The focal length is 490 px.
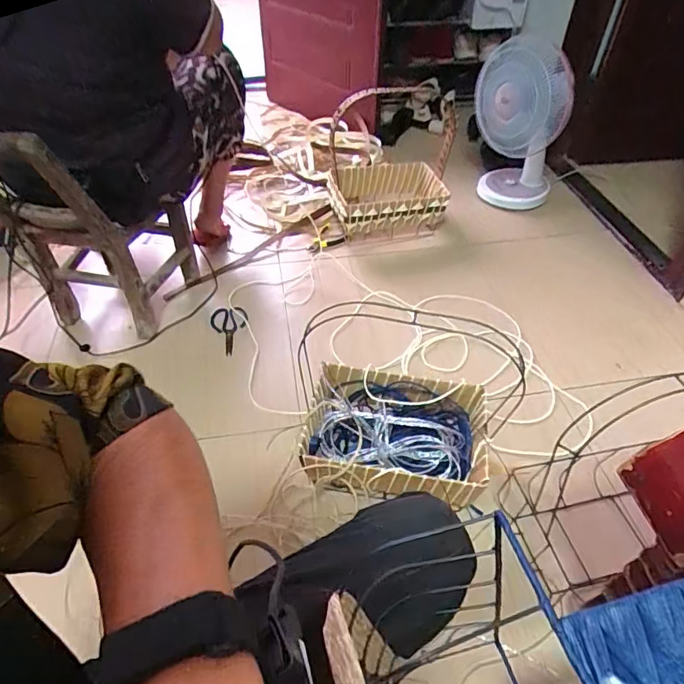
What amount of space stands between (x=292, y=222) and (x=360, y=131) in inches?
22.99

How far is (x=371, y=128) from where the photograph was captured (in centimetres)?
210.5

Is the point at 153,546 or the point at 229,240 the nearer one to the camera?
the point at 153,546

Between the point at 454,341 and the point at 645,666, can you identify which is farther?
the point at 454,341

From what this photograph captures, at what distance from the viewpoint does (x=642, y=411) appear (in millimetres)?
1105

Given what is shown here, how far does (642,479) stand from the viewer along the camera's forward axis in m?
0.509

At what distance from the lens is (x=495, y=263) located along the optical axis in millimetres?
1592

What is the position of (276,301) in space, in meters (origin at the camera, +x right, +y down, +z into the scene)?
(-0.182, -0.112, 1.371)

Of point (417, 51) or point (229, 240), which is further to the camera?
point (417, 51)

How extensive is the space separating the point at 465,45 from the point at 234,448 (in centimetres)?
220.9

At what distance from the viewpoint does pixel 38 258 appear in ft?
3.880

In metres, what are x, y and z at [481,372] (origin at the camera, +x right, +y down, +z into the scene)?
(0.347, 0.075, 1.228)

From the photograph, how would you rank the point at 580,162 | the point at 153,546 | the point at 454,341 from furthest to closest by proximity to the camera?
the point at 580,162
the point at 454,341
the point at 153,546

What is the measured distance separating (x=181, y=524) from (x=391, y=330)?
1256 millimetres

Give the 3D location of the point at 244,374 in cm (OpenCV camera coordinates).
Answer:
(-24.6, 8.3, 125.5)

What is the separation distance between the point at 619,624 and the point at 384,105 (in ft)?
6.626

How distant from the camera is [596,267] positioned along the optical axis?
60.41 inches

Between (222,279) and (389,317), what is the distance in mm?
505

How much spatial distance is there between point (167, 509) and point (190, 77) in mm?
1226

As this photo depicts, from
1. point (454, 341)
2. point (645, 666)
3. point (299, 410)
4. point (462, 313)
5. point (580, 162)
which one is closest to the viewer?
point (645, 666)

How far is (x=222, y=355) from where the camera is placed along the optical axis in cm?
129.5

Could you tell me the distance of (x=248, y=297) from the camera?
144.8 cm

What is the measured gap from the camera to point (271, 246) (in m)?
1.559
